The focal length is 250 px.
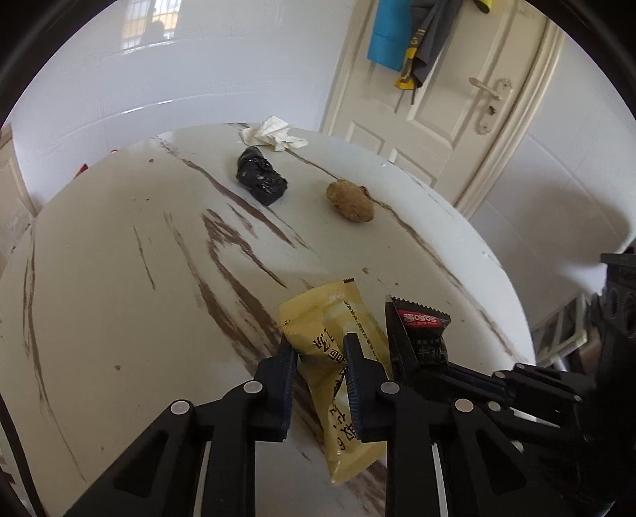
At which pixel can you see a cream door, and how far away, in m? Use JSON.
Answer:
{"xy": [457, 119], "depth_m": 0.733}

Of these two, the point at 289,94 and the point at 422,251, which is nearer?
the point at 422,251

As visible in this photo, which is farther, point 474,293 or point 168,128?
point 168,128

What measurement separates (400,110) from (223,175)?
996 millimetres

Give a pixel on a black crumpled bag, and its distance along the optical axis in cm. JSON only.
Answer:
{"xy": [260, 179], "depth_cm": 27.3}

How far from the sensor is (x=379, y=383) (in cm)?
8.4

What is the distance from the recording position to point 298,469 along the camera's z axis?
123mm

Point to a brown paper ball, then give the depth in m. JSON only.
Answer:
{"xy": [351, 201], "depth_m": 0.284}

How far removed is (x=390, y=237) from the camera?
0.298 metres

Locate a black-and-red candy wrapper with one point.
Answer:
(427, 329)

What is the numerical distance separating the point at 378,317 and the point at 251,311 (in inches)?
4.39

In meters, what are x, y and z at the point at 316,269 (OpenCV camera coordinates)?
(-0.003, 0.007, 0.239)

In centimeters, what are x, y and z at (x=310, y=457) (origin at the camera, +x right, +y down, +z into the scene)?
(-0.6, 13.1, 13.0)

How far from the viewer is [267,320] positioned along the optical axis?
0.194 m

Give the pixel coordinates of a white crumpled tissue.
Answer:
(274, 133)

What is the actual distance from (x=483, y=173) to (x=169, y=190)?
3.067 feet

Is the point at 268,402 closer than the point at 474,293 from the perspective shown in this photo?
Yes

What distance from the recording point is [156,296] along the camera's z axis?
0.592 feet

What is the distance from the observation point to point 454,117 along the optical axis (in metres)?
0.741

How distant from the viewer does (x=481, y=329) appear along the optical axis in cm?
23.4

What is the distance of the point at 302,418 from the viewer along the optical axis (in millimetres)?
147

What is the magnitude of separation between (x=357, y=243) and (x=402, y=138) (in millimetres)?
962

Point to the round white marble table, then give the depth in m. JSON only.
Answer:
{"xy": [119, 259], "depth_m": 0.192}
